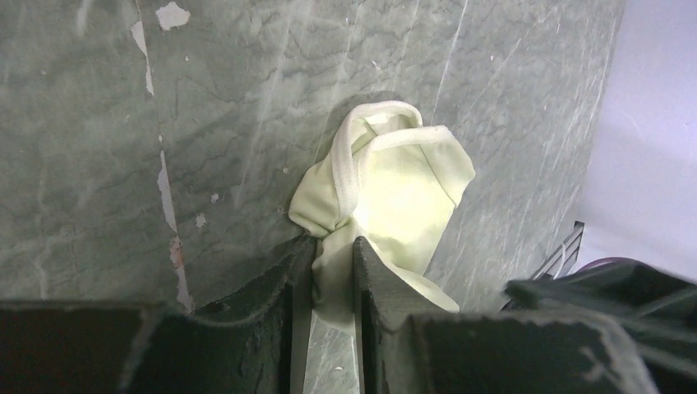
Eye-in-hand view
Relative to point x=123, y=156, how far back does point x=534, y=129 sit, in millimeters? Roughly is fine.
229mm
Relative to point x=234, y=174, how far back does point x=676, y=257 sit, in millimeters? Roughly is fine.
411mm
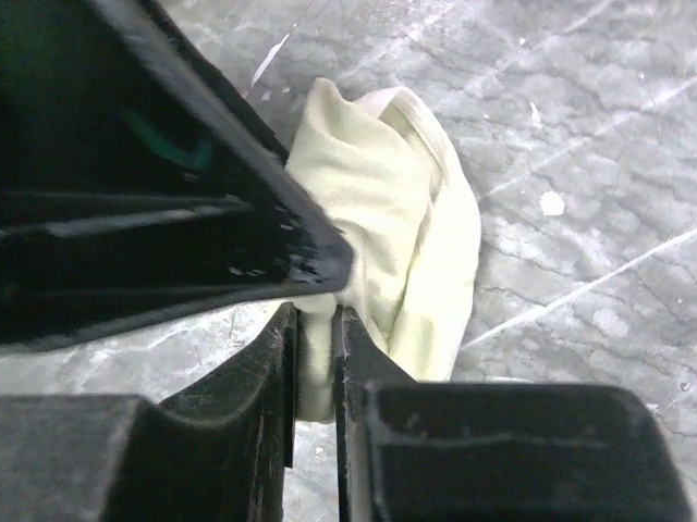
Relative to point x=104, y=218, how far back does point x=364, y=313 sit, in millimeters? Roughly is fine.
61mm
